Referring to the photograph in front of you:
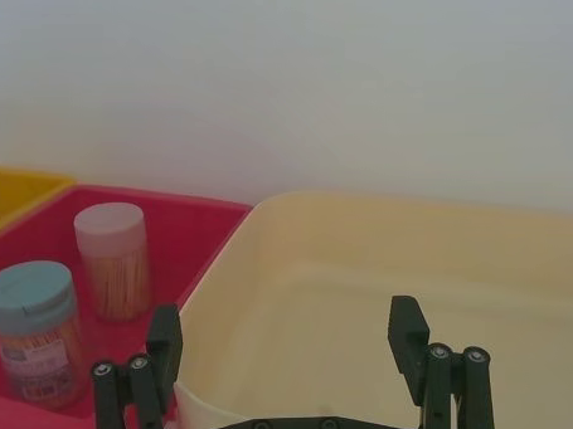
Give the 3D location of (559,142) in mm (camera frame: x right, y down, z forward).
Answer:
(200, -53, 369)

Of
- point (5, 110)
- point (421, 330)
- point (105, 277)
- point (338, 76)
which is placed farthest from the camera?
point (5, 110)

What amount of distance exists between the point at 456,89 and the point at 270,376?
24.8cm

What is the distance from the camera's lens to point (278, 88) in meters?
0.409

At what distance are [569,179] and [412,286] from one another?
0.475 feet

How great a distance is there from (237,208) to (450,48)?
0.200 m

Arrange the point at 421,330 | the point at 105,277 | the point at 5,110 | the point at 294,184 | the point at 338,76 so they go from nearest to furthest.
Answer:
the point at 421,330
the point at 105,277
the point at 338,76
the point at 294,184
the point at 5,110

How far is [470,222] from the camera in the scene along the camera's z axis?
1.295 ft

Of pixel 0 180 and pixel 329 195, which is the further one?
pixel 0 180

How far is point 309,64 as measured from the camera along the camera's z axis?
1.291 feet

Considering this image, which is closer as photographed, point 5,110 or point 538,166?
point 538,166

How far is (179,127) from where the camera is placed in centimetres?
44.9

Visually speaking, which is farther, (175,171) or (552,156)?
(175,171)

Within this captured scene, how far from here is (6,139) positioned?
50.3 cm

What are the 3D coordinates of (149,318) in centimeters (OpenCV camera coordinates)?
(-10.7, 8.2, 38.1)

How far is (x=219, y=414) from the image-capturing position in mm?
201

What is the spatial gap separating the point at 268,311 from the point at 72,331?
6.16 inches

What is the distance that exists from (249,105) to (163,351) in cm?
30.0

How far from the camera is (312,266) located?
0.440 metres

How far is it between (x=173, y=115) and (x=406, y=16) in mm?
213

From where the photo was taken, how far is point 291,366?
0.347 m

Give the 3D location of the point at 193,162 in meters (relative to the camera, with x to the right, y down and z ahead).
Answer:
(-0.087, -0.048, 0.461)

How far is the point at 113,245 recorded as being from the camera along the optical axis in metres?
0.345
